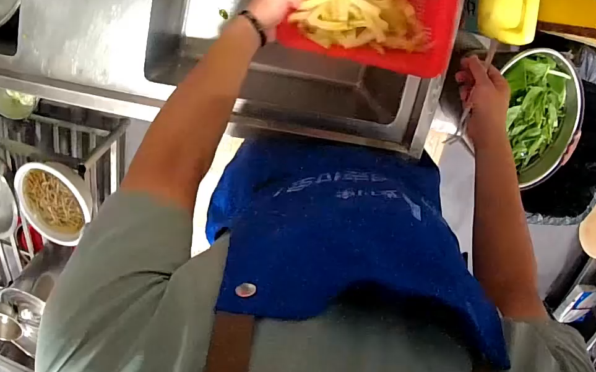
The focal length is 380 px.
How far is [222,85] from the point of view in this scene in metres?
0.477

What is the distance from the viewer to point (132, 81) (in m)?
0.645

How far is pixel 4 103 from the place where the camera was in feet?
3.620

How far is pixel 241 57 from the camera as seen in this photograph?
0.502 m

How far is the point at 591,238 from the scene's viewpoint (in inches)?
66.13

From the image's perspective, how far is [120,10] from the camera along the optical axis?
22.72 inches

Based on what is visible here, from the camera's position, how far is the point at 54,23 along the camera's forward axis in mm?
569

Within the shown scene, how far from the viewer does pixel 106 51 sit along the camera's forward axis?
0.607 m
